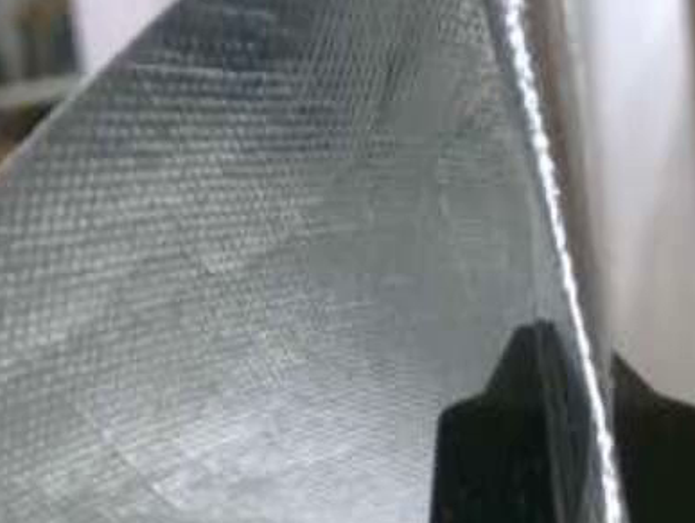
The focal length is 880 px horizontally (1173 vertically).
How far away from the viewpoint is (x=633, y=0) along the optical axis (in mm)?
1338

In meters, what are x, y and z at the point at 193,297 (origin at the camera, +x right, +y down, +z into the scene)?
(-0.029, 0.006, 0.175)

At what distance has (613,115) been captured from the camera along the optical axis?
143.2cm

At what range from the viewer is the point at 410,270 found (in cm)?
16.9

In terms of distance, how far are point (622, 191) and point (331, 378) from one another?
1.347 meters

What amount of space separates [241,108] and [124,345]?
0.042 m

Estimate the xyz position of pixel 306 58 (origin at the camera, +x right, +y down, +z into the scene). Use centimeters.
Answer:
(-0.7, -2.7, 16.0)

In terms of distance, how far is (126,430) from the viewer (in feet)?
0.586

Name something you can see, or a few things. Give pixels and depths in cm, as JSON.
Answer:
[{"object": "bag", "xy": [158, 398], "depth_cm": 17.9}]

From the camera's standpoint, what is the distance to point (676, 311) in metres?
1.335

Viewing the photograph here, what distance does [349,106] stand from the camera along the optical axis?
16.2cm

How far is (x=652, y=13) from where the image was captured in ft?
4.241

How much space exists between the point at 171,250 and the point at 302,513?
4.9cm

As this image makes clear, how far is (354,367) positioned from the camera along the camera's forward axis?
0.179 metres

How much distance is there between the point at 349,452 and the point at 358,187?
0.139 feet
